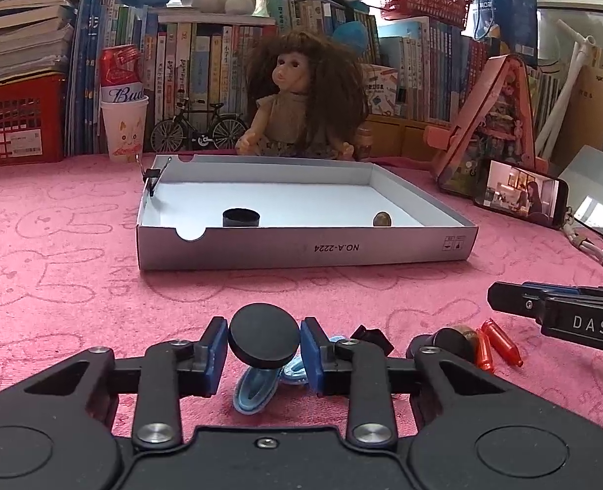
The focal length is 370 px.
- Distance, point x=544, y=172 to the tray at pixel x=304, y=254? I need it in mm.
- 506 mm
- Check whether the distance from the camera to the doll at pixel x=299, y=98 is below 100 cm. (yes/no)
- Yes
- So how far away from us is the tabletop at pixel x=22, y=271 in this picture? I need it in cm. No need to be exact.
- 22 cm
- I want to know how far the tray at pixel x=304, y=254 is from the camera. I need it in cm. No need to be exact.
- 28 cm
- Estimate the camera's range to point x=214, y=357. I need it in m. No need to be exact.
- 0.11 m
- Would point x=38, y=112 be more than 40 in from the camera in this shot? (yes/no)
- No
